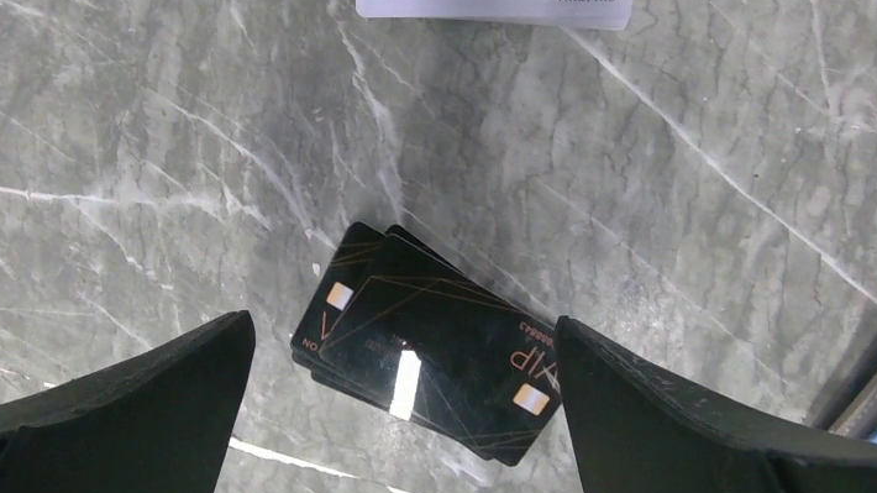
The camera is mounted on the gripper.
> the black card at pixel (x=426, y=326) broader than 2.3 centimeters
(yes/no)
yes
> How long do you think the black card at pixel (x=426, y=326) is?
About 8.4 centimeters, I think.
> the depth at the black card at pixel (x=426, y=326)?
It's 19.1 centimeters away.
